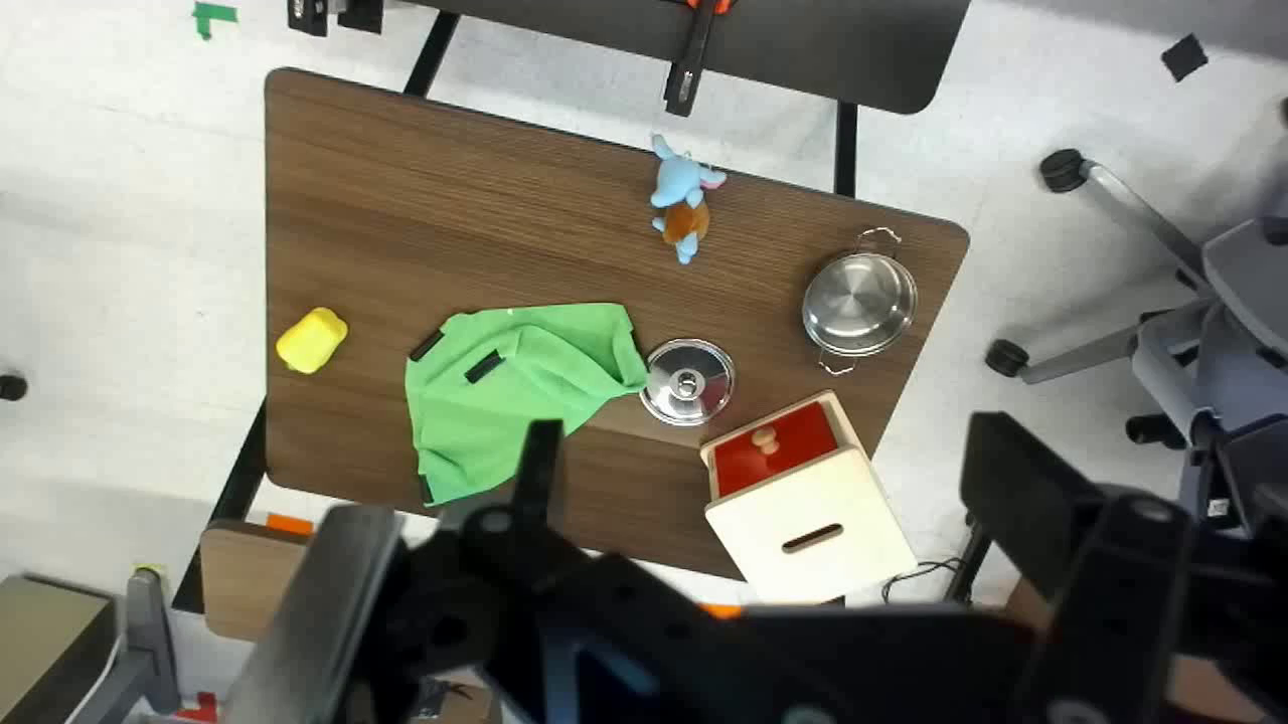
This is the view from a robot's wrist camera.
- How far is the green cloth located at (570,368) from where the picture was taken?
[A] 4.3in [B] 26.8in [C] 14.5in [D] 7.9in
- B
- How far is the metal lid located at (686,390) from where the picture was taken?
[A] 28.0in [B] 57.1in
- A
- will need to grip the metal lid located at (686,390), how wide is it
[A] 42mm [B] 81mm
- B
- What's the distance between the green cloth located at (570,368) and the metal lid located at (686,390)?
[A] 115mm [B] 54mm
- A
